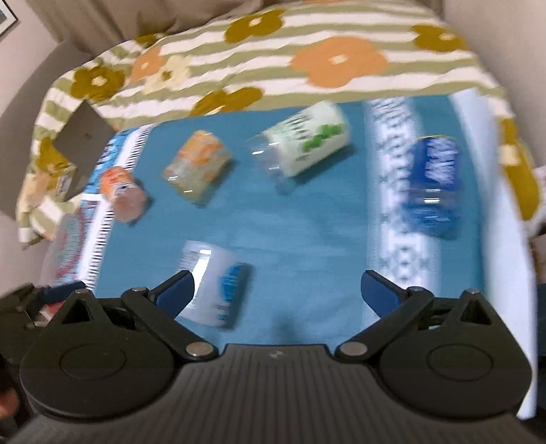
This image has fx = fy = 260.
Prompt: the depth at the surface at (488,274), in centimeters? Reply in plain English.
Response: The distance from the camera to the surface at (488,274) is 18.0 cm.

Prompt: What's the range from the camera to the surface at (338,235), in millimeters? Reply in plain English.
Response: The camera is separated from the surface at (338,235) by 274 mm.

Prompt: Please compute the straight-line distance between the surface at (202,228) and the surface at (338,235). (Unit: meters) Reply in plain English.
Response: The real-world distance between the surface at (202,228) and the surface at (338,235) is approximately 0.166 m.

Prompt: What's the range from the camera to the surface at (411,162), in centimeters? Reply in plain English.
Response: The surface at (411,162) has a depth from the camera of 24.0 cm.

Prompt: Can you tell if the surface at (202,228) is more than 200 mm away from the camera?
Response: yes

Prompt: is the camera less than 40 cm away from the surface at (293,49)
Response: no

